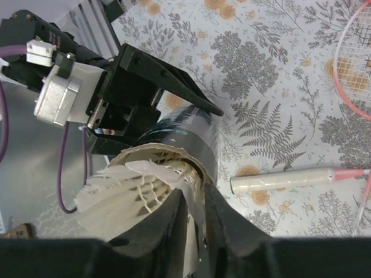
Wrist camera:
> Please say distance from gripper finger tip until the white shuttlecock near (x=127, y=188). Roughly is fine.
Approx. 4 cm
